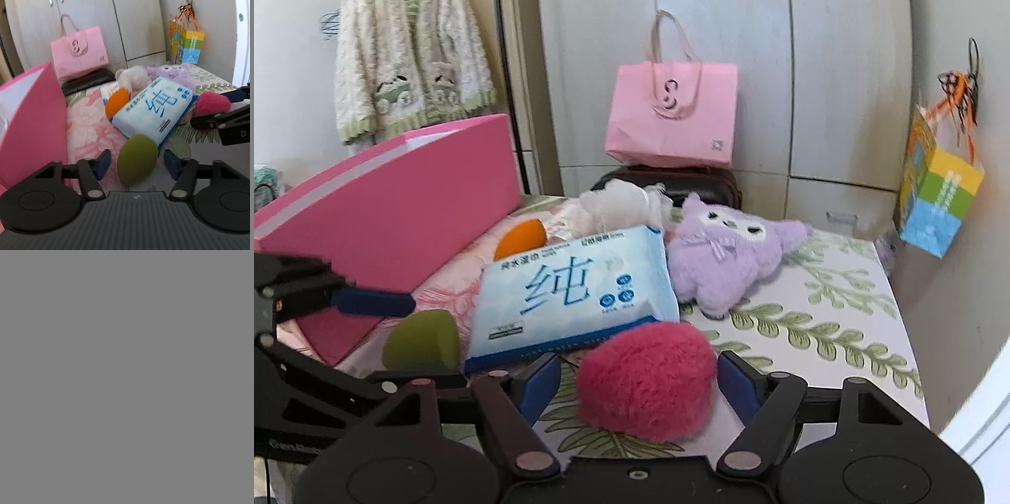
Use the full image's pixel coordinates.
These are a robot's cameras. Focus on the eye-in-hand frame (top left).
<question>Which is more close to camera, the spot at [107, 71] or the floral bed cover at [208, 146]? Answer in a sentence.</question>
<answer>Between the floral bed cover at [208, 146] and the spot at [107, 71], the nearer to the camera turns out to be the floral bed cover at [208, 146].</answer>
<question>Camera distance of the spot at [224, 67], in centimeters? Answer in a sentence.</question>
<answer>The depth of the spot at [224, 67] is 52.6 centimeters.</answer>
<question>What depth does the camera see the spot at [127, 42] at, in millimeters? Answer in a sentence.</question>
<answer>The z-distance from the camera to the spot at [127, 42] is 873 millimeters.</answer>
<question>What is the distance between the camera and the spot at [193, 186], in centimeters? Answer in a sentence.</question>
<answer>The estimated depth of the spot at [193, 186] from the camera is 6.4 centimeters.</answer>
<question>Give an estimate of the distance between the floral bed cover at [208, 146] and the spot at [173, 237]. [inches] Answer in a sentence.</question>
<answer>Taking depth into account, the floral bed cover at [208, 146] and the spot at [173, 237] are 6.1 inches apart.</answer>
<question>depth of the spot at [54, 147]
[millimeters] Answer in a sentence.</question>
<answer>Seen from the camera, the spot at [54, 147] lies at a depth of 159 millimeters.</answer>
